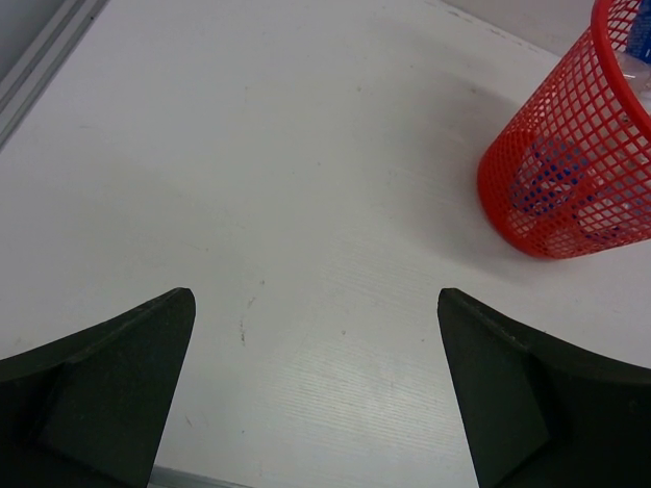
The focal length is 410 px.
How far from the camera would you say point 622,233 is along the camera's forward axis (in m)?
0.387

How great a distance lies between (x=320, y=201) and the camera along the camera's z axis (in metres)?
0.430

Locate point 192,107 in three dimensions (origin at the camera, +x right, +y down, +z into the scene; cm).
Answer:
(-14.1, -14.5, 43.4)

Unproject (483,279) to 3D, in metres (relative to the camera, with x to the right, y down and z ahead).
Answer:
(0.175, 0.039, 0.446)

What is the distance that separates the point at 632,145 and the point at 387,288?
9.66 inches

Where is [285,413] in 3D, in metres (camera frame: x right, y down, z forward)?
(-0.034, 0.146, 0.346)

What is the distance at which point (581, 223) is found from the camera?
1.316 feet

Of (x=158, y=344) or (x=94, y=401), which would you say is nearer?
(x=94, y=401)

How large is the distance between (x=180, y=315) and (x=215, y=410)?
231mm

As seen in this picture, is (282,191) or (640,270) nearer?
(282,191)

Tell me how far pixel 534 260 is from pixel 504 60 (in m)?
0.310

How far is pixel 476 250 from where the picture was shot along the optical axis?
1.500 ft

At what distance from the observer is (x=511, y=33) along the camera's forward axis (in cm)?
62.7

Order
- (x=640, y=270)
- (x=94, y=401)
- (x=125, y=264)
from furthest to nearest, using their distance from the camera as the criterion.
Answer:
(x=640, y=270), (x=125, y=264), (x=94, y=401)

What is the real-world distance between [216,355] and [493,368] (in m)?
0.293

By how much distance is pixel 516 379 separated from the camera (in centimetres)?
8.7

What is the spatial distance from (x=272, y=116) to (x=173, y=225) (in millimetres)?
167

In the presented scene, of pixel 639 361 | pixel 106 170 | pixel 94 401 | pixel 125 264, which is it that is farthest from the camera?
pixel 639 361

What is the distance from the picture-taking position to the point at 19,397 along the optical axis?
2.67 inches

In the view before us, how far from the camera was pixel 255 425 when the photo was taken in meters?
0.337

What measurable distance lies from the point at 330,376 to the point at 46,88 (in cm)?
39.2

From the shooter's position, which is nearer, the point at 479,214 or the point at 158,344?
the point at 158,344

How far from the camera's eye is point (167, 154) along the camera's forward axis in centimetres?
40.7
